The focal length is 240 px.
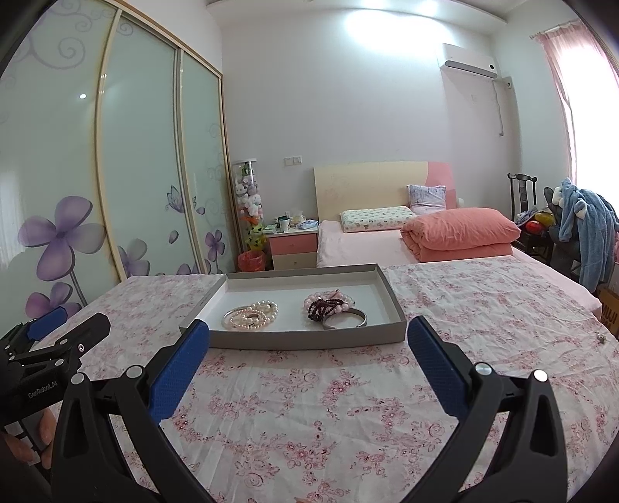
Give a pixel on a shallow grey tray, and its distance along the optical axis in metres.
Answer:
[271,341], 0.297 metres

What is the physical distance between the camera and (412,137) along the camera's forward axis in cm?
211.9

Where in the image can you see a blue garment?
(588, 224)

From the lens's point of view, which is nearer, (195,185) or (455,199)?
(195,185)

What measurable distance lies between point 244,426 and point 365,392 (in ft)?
0.437

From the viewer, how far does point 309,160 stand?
228.0 centimetres

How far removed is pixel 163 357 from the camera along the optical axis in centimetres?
7.1

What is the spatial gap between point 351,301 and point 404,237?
4.450 feet

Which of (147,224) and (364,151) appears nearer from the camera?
(147,224)

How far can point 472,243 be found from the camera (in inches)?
43.25

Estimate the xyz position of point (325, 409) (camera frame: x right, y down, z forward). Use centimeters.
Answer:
(1.7, 16.2, 20.6)

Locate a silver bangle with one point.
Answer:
(228,313)

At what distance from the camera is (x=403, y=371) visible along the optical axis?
239 mm

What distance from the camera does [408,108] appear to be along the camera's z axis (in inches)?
79.64

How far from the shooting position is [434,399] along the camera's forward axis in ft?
0.620

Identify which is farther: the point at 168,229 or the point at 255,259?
the point at 255,259

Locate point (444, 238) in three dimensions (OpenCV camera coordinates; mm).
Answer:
(722, -66, 1129)

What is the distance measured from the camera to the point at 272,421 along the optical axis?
194mm

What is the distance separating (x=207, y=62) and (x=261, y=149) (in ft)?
3.747

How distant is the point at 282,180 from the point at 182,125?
3.851 ft
